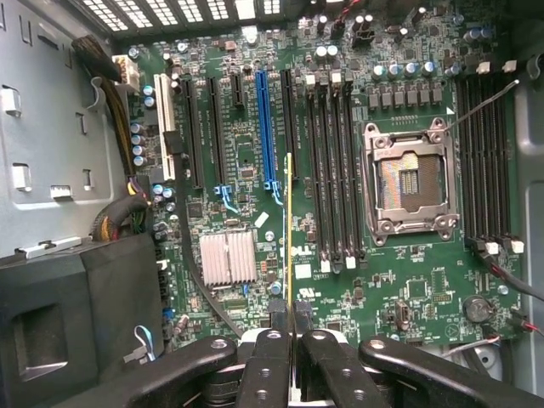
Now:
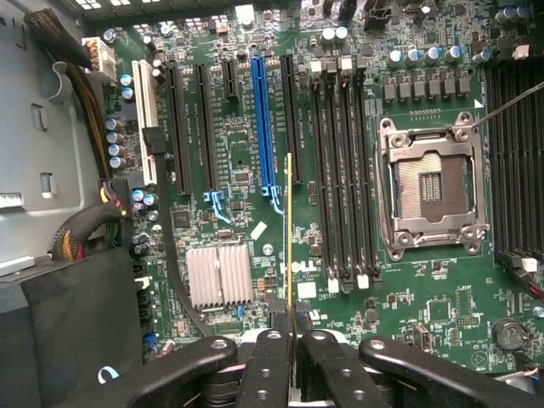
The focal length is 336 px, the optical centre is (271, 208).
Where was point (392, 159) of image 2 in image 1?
[376, 158]
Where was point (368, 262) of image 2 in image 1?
[355, 246]
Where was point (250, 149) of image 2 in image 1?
[254, 149]
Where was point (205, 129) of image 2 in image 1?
[216, 132]
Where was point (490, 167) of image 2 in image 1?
[460, 165]
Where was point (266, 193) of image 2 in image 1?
[268, 187]
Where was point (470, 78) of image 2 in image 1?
[442, 89]
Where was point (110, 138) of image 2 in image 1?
[135, 140]
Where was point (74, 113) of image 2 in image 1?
[105, 119]
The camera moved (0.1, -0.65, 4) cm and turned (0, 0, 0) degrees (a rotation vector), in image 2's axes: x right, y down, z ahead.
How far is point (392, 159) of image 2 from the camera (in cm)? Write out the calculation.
Same point in image 1: (376, 158)
Lens distortion: small
Without the rotation = (376, 158) rotated by (0, 0, 0) degrees = (376, 158)
Disparity in x = 376 − 392 = -16 px
Pixels from centre = 376 − 271 = 105 px
Depth = (focal length × move right − pixels from centre × move ahead) / disparity = (336 × 0.1 − 105 × 4) / (-16) = (33.6 − 420) / (-16) = -386.4 / (-16) = 24.1 cm
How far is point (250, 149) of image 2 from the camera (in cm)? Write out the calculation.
Same point in image 1: (254, 149)
Lens distortion: small
Without the rotation = (254, 149) rotated by (0, 0, 0) degrees = (254, 149)
Disparity in x = 254 − 250 = 4 px, too small to triangulate
Depth ≈ 24.3 cm
